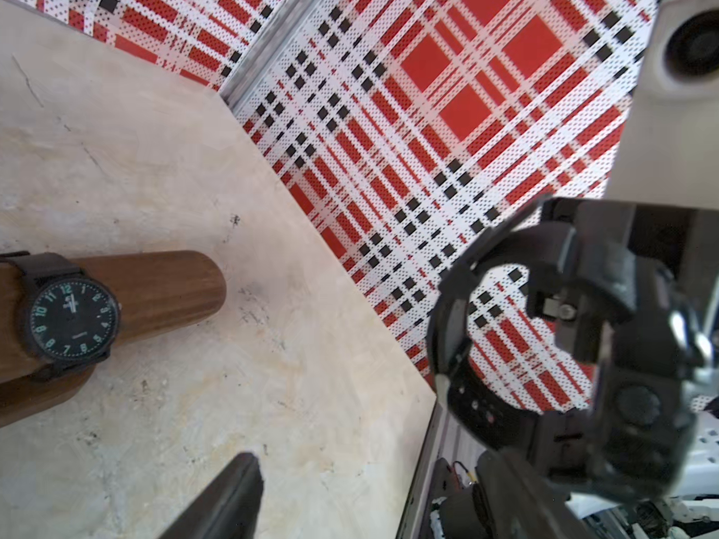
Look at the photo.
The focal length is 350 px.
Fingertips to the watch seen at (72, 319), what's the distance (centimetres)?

The gap is 16.5 centimetres.

